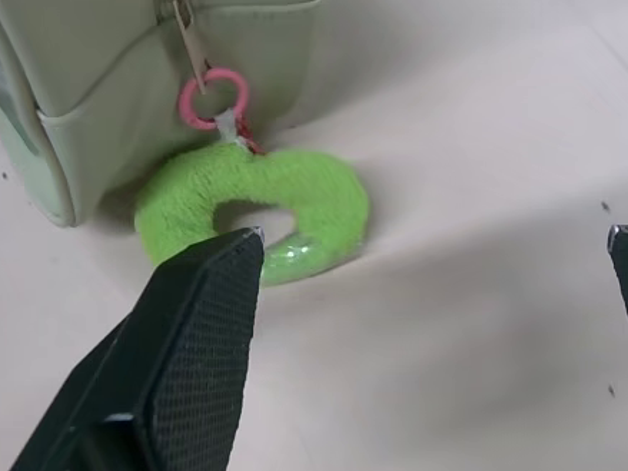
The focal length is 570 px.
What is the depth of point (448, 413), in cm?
17.6
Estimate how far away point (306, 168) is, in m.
0.20
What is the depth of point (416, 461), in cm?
16.8
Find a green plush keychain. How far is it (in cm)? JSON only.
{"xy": [312, 185], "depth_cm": 20.1}
